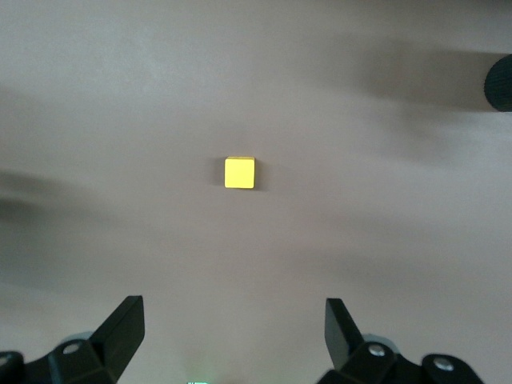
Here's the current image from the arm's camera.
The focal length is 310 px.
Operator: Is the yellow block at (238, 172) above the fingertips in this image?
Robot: yes
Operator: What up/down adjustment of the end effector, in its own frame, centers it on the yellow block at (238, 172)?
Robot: 5.2 centimeters up
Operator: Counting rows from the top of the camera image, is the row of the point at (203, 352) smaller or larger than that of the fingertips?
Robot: larger
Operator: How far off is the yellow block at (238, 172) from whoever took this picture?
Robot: about 52.9 centimeters
